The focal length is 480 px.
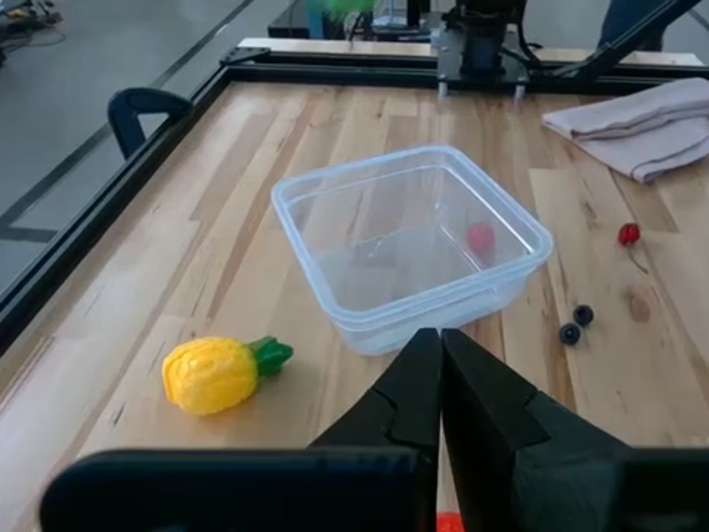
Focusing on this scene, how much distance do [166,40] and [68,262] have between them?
12.962ft

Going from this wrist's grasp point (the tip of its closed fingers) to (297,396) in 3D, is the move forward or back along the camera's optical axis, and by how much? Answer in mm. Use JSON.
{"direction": "forward", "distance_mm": 216}

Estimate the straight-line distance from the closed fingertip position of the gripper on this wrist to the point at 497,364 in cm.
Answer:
2.5

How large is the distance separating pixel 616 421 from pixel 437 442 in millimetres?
288

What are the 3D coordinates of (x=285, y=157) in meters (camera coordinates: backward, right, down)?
(-0.558, -0.076, -0.124)

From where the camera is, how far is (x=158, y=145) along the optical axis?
56.2cm

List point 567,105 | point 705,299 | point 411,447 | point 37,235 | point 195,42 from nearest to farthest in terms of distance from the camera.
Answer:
1. point 411,447
2. point 705,299
3. point 567,105
4. point 37,235
5. point 195,42

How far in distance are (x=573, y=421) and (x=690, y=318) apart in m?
0.37

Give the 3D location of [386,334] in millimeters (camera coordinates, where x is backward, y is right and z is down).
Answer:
(-322, 22, 46)

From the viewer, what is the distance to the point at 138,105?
605 mm

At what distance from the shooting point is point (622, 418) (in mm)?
291

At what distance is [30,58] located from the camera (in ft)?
11.92

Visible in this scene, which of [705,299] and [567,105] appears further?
[567,105]

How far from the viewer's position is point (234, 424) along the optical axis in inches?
12.29

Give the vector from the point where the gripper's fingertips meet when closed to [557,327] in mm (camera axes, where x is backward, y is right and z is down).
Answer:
(-242, 133, 26)

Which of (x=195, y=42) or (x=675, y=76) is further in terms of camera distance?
(x=195, y=42)

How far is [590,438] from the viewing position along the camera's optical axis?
0.06 metres

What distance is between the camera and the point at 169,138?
57.8 centimetres

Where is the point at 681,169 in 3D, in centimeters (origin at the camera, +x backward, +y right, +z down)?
(-49.3, 36.3, -10.8)

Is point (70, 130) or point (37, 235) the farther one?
point (70, 130)

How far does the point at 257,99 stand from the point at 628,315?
0.54 m

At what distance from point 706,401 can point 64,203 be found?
2.47 metres

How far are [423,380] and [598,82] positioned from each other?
69.5 centimetres

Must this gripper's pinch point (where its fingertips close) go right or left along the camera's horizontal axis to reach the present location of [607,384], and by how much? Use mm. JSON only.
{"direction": "right", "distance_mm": 152}

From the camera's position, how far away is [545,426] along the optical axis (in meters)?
0.06

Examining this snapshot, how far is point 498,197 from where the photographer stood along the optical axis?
364 millimetres

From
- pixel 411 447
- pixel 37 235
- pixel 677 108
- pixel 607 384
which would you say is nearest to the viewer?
pixel 411 447
